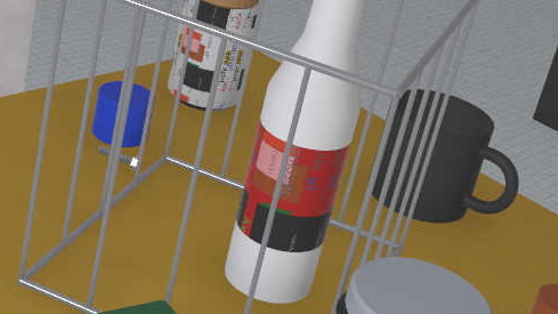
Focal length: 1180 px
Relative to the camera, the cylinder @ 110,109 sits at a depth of 91 centimetres.
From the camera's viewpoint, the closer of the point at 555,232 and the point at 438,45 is the point at 438,45.
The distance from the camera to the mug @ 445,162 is 90 centimetres.
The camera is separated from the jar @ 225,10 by 97 centimetres.
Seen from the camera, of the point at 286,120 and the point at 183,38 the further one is the point at 183,38.
